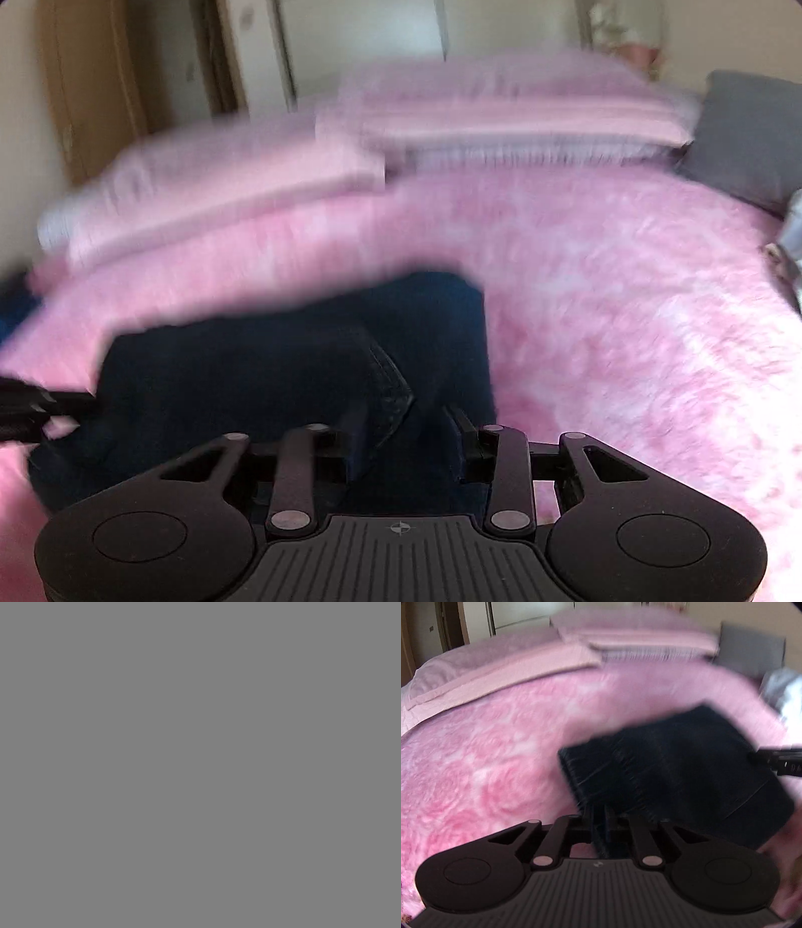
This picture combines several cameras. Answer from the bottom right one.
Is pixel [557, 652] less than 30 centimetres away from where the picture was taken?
No.
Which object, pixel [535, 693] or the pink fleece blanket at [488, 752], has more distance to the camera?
Pixel [535, 693].
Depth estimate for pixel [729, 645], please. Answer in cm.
Approx. 61.6 centimetres.
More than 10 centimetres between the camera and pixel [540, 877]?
No.
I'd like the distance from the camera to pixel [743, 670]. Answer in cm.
Approx. 58.8 centimetres.
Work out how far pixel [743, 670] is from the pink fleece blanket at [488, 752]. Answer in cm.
Approx. 99.0 centimetres.
